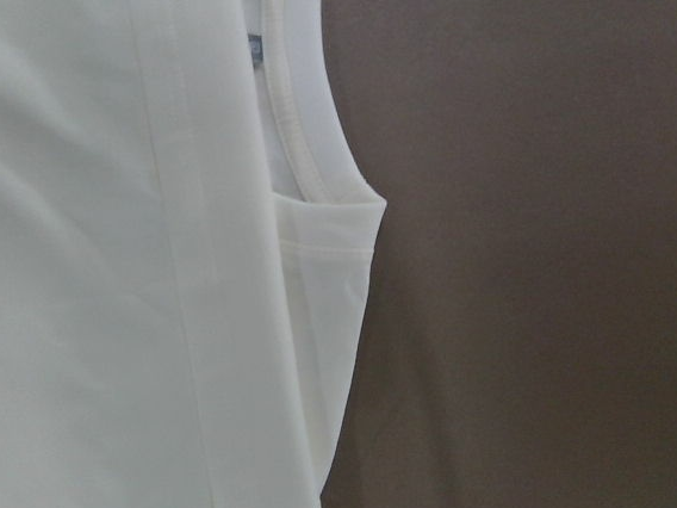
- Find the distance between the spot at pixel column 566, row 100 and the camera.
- 10.2 in.
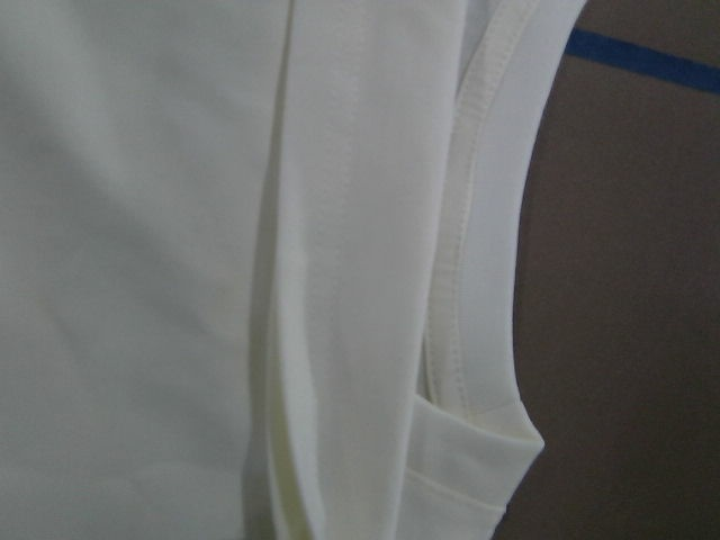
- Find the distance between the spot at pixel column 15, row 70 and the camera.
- 5.0 in.
